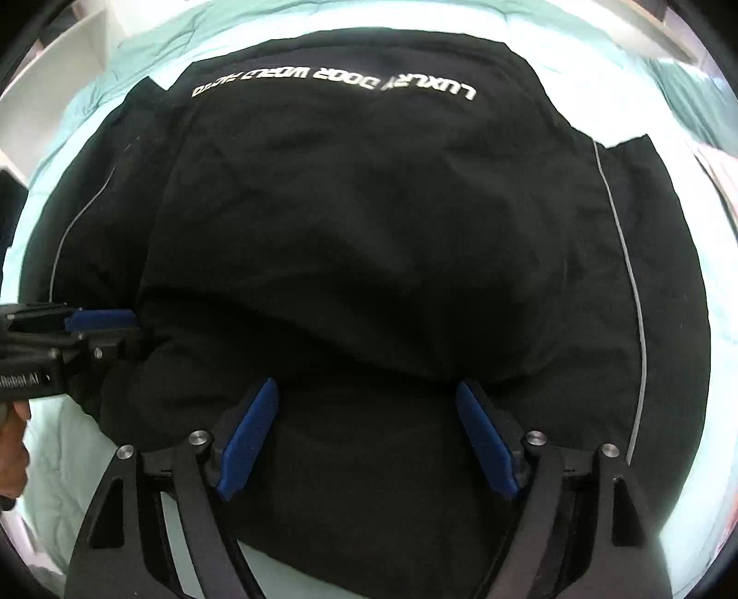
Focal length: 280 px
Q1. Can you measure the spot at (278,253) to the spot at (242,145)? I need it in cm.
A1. 5.3 centimetres

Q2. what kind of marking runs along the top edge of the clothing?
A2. white printed lettering

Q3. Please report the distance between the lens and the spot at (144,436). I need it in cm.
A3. 9.3 centimetres

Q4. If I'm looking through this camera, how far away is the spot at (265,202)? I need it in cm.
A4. 9.3 centimetres

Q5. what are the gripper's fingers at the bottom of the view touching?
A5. they look to be touching the black fabric laid out in front of them.

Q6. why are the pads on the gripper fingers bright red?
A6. they aren't red, the pads are blue.

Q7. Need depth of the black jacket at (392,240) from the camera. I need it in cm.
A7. 9.1 centimetres

